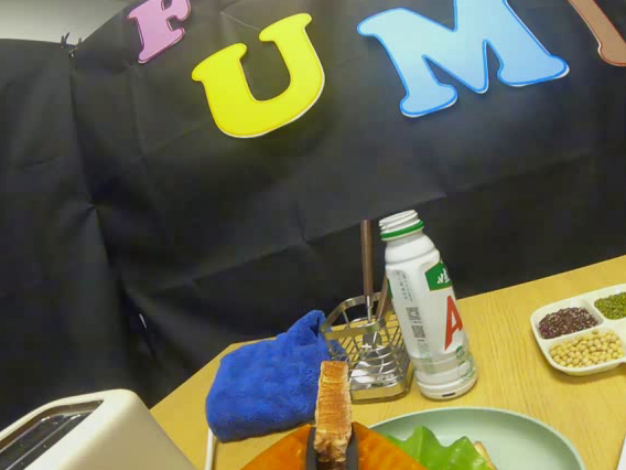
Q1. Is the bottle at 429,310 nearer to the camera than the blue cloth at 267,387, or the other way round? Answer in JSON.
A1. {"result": "bottle"}

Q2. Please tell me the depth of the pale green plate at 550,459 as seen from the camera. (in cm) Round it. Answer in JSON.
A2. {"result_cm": 15}

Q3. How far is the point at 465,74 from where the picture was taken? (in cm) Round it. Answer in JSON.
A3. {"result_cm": 56}

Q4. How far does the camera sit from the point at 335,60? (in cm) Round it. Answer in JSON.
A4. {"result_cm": 65}

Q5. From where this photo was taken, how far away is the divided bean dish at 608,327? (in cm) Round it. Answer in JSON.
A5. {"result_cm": 26}

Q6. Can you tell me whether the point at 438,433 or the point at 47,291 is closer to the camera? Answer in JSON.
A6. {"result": "point at 438,433"}

